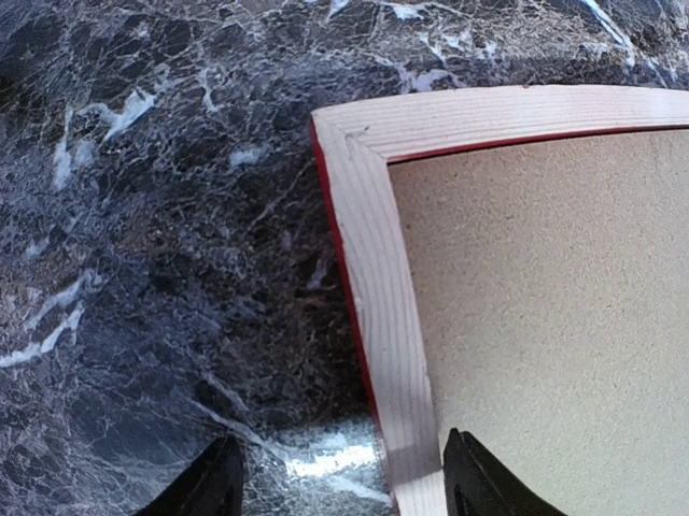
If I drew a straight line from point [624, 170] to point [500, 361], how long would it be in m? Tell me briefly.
Looks like 0.085 meters.
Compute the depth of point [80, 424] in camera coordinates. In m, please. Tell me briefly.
Its depth is about 0.101 meters.
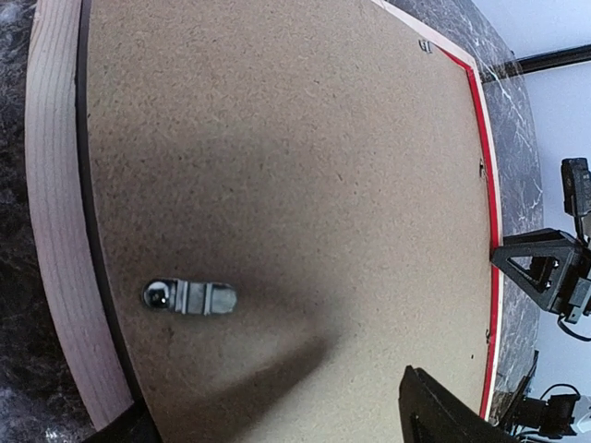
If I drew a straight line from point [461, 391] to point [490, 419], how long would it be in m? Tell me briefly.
Looks like 0.260 meters.
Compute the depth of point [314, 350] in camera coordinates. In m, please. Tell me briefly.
Its depth is about 0.119 meters.
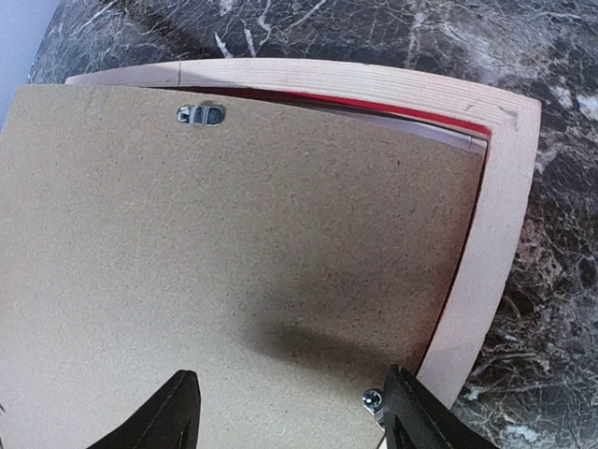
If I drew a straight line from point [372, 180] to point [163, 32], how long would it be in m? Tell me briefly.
Looks like 0.190 meters.
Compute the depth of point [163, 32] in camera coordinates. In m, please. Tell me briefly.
Its depth is about 0.188 meters.
